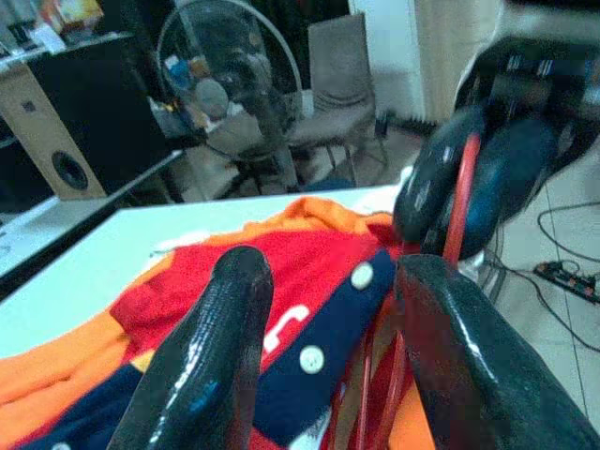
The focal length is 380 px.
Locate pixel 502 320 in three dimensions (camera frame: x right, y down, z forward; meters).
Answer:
(0.036, 0.017, 0.068)

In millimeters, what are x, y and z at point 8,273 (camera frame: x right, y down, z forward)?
(-604, 100, 776)

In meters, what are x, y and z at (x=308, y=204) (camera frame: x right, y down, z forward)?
(0.008, -0.025, 0.475)

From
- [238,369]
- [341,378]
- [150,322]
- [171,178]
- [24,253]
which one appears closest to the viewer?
[238,369]

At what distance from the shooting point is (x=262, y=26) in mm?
927

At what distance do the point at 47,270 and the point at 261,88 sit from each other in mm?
676

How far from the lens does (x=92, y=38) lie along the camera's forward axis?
1004 millimetres

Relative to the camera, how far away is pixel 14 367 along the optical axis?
18.00 inches

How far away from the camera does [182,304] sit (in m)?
0.358

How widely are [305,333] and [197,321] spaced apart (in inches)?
6.36

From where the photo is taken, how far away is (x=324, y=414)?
0.713 feet

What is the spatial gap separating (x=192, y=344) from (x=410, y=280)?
0.169 ft

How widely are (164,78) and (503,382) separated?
1.152 metres

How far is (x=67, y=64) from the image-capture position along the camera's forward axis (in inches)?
35.60

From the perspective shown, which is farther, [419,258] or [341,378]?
[341,378]

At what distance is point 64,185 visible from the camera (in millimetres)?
1008

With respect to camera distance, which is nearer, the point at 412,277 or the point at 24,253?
the point at 412,277

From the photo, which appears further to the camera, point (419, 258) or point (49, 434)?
point (49, 434)

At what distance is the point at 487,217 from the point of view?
11.5 centimetres

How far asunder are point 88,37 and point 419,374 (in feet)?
4.076

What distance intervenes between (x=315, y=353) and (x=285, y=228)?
255 millimetres

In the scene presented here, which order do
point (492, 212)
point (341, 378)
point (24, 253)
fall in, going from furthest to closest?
1. point (24, 253)
2. point (341, 378)
3. point (492, 212)

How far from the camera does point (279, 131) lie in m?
1.095
